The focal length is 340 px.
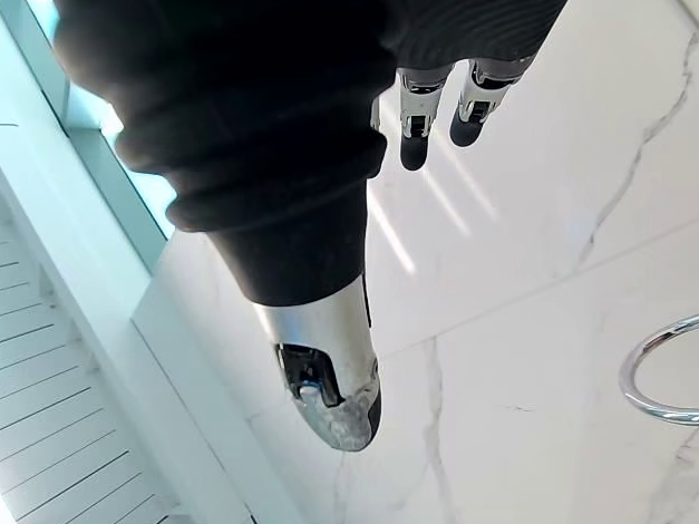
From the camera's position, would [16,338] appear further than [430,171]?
Yes

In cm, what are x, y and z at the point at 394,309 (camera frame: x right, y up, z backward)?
(11.2, -12.1, -85.0)

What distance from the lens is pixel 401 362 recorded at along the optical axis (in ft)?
2.862

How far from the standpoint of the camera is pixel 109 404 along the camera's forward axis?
1553 millimetres

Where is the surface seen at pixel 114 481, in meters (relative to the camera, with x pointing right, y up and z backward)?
(-1.042, -0.971, -1.411)

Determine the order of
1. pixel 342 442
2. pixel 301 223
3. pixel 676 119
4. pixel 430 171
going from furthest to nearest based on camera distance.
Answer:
pixel 430 171, pixel 676 119, pixel 342 442, pixel 301 223

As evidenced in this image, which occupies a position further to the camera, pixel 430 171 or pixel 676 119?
pixel 430 171

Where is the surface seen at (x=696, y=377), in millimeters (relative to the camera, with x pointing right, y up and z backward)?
(585, -195, -563)

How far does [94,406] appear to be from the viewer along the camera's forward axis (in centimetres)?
150.3

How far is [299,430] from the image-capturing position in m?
1.171

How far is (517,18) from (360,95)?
5.7cm

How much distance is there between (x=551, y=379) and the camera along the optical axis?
0.685 metres

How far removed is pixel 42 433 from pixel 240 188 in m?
1.936

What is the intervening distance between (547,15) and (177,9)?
0.094m

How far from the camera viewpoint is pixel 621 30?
1.692ft

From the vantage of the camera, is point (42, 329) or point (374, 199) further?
point (42, 329)

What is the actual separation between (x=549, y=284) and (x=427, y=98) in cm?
62.9

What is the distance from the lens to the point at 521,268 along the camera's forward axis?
2.210ft

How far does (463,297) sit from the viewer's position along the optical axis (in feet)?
2.450

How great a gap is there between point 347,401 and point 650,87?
70.7 cm

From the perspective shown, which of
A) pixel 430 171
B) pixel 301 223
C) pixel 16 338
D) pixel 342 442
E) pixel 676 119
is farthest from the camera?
pixel 16 338

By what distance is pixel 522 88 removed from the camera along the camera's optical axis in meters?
0.613

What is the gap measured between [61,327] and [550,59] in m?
2.112
